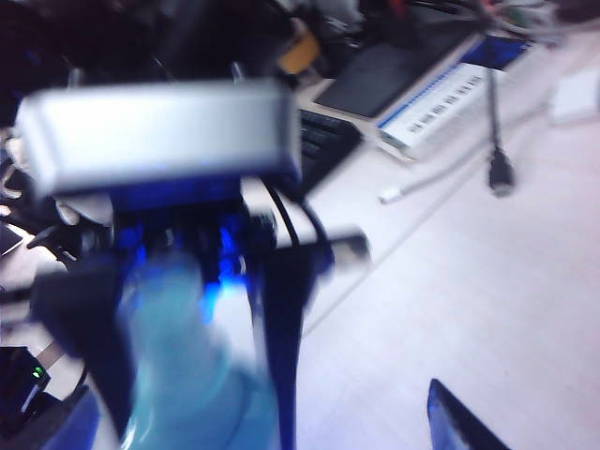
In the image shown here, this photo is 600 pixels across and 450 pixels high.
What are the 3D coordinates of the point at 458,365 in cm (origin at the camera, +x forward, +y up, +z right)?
(30.1, -9.9, 10.8)

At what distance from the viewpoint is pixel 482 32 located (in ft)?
1.991

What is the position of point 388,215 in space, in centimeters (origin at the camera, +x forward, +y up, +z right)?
(45.8, 0.9, 9.0)

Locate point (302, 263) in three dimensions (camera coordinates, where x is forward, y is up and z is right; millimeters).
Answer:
(177, -17, -1)

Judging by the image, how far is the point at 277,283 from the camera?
17.6cm

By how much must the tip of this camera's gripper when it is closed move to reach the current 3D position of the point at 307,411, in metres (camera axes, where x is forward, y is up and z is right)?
(0.254, -0.116, 0.010)

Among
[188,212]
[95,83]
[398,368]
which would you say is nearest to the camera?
[188,212]

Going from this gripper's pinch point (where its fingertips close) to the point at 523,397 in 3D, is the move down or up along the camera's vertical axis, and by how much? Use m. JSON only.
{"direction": "down", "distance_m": 0.069}

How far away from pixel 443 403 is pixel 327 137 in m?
0.522

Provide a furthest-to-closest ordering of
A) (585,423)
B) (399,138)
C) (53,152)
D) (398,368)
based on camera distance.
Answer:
(399,138) > (398,368) > (585,423) > (53,152)

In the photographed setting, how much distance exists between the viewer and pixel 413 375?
31.5 cm

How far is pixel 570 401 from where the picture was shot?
24.7cm

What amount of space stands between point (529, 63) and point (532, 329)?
0.327m

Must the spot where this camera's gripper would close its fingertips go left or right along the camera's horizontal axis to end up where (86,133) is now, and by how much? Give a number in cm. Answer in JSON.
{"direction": "left", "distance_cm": 4.3}

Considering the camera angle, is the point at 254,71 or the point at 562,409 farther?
the point at 562,409

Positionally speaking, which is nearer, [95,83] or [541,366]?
[95,83]

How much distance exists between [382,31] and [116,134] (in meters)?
0.765

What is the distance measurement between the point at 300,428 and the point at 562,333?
0.669 feet

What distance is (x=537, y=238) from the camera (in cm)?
33.3

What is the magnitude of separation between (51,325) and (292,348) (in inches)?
3.55

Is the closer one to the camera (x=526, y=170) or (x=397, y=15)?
(x=526, y=170)

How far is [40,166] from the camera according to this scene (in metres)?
0.101

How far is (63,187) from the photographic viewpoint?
0.334 ft

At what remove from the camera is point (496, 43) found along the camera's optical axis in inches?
20.68

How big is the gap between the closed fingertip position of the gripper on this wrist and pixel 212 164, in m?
0.057

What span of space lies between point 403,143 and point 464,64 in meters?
0.143

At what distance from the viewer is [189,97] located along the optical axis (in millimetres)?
109
